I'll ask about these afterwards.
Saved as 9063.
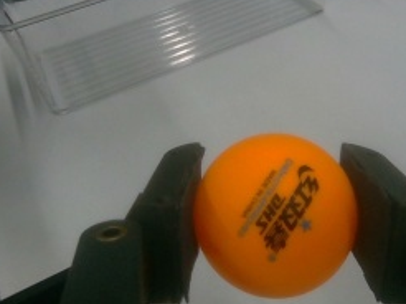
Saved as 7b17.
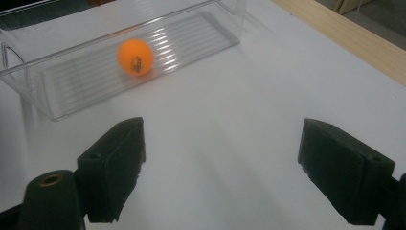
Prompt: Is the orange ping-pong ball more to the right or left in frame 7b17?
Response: left

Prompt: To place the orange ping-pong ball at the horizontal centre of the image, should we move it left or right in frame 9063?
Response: left

